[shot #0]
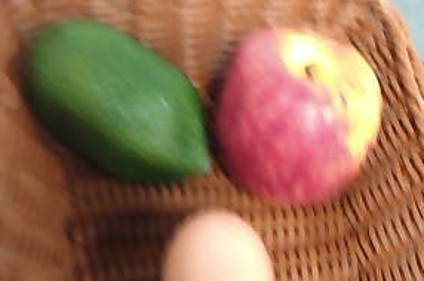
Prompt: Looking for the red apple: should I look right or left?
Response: Right.

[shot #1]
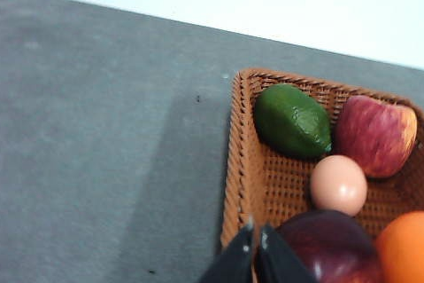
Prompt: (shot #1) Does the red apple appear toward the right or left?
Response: Right.

